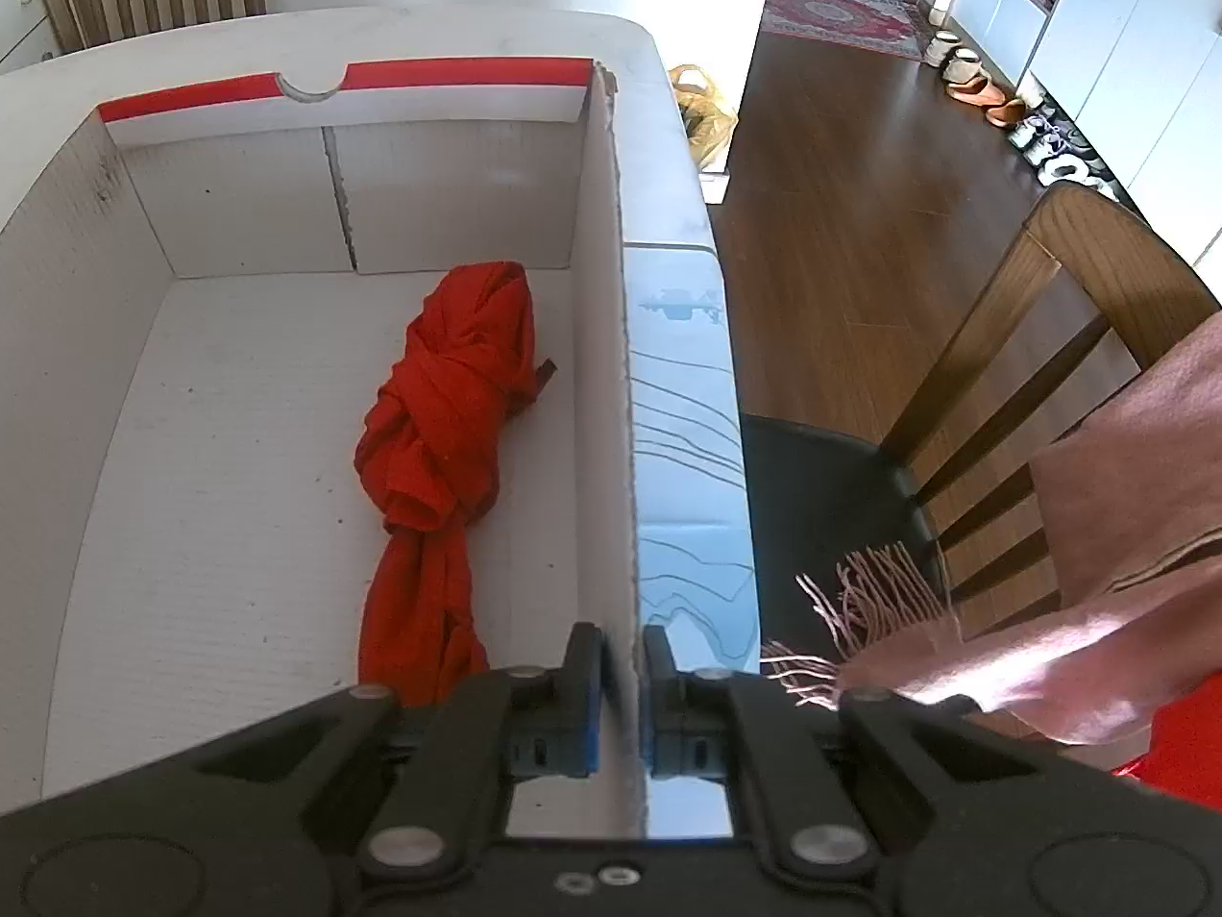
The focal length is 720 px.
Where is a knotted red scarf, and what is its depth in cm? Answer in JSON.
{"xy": [425, 460], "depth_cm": 20.9}
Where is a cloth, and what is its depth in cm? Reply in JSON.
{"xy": [1199, 560], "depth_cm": 30.8}
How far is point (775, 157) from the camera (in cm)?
159.8
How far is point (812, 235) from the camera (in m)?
1.46
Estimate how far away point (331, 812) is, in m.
0.06
